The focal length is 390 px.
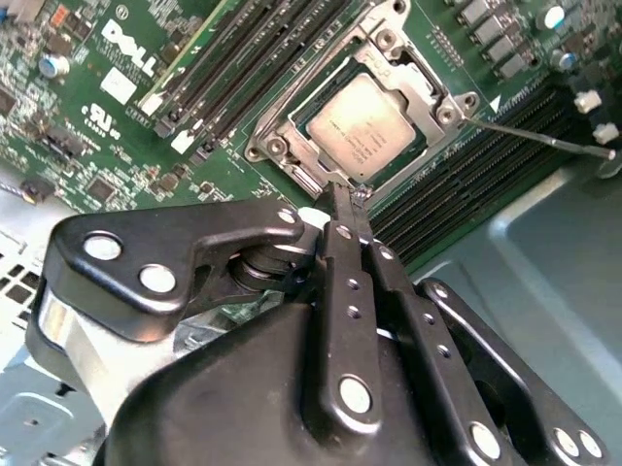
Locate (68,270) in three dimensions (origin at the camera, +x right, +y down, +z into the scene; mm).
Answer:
(-41, 7, 65)

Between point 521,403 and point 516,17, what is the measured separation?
162 millimetres

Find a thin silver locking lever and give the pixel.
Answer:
(544, 139)

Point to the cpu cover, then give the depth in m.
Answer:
[428,87], 0.175 m

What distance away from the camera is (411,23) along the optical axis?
6.64 inches

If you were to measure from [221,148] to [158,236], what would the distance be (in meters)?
0.125

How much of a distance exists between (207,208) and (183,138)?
0.090 meters

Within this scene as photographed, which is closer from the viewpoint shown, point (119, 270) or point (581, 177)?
point (119, 270)

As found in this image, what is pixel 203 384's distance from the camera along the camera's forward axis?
0.059 meters

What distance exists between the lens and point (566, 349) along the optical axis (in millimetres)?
146

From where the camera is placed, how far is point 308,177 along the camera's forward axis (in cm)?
19.8

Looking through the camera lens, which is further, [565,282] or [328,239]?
[565,282]

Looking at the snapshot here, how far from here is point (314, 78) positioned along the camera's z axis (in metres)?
0.178

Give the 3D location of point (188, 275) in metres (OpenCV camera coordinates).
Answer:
(-0.024, 0.009, 0.075)

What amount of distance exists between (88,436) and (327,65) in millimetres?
206

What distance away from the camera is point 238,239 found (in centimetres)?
9.5

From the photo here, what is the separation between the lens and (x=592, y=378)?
134mm

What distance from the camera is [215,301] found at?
0.102 meters

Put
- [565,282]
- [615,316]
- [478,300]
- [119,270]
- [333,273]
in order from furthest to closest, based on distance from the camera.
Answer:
[478,300] > [565,282] > [615,316] > [333,273] > [119,270]
